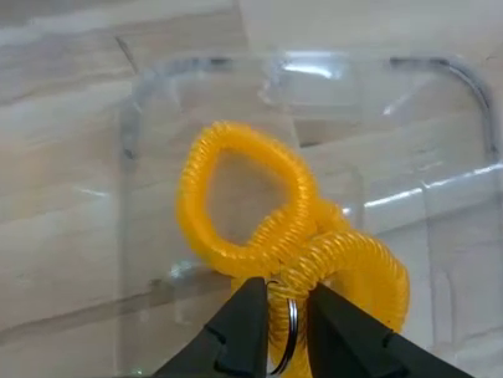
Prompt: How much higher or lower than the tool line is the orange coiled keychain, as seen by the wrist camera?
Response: 0.012 metres up.

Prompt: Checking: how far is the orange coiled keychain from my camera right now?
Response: 0.110 metres.

